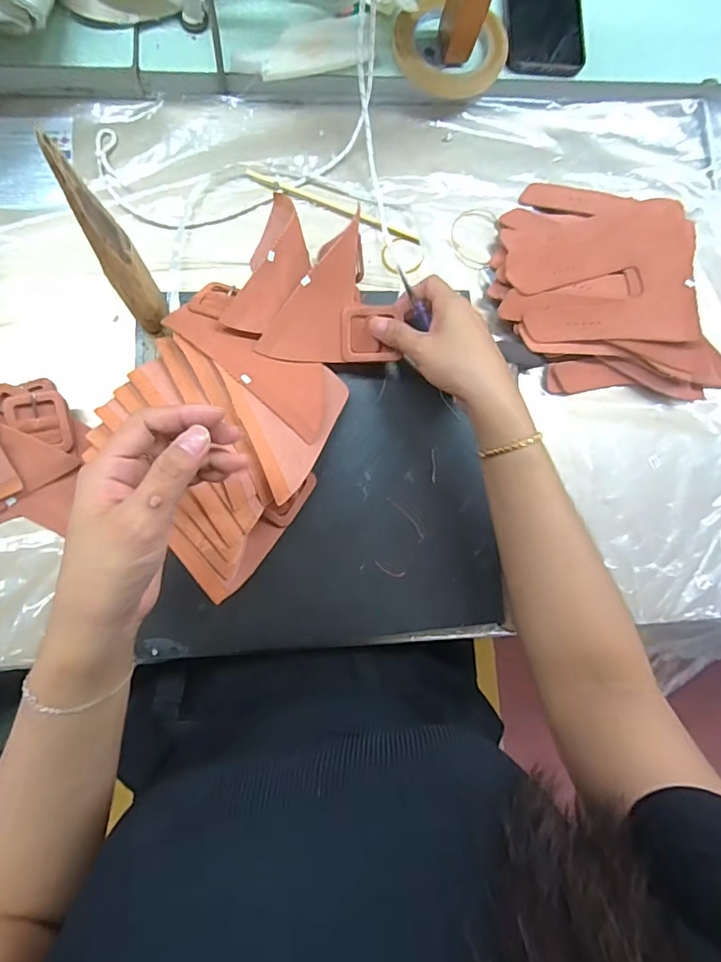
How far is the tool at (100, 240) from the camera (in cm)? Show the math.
Edges: (37, 130), (163, 334)
True span across the line of sight ≈ 16.1 cm
Span in the image = √((163 − 37)² + (334 − 130)²) = 240 px
Focal length ≈ 500 px
Depth = focal length × true span / span in the image = 500 × 16.1 / 240 = 33.5 cm
